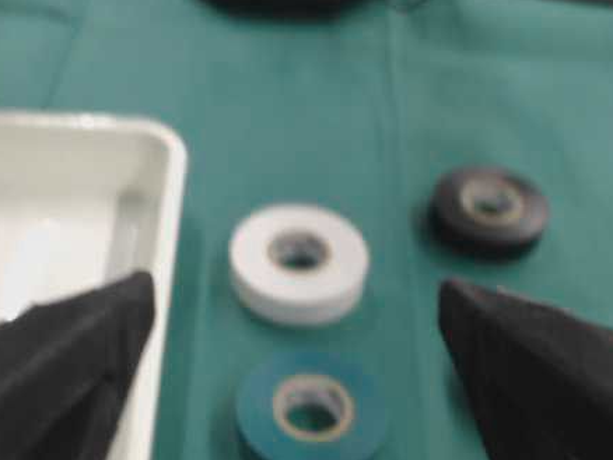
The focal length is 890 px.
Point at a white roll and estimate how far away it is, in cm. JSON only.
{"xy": [300, 262], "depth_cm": 51.0}
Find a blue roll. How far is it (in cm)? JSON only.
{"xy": [309, 410], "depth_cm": 44.0}
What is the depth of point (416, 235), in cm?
54.0
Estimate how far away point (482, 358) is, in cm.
15.3
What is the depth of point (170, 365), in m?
0.452
